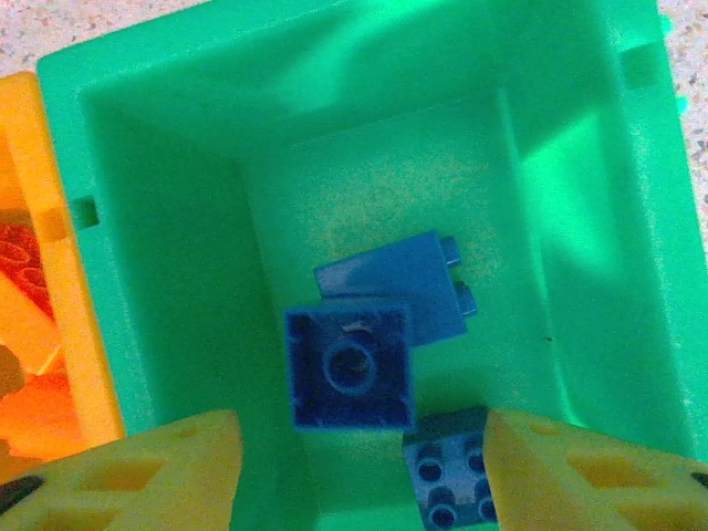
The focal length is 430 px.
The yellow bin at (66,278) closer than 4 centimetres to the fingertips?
no
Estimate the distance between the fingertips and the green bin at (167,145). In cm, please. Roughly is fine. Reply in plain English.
Close to 9 centimetres.
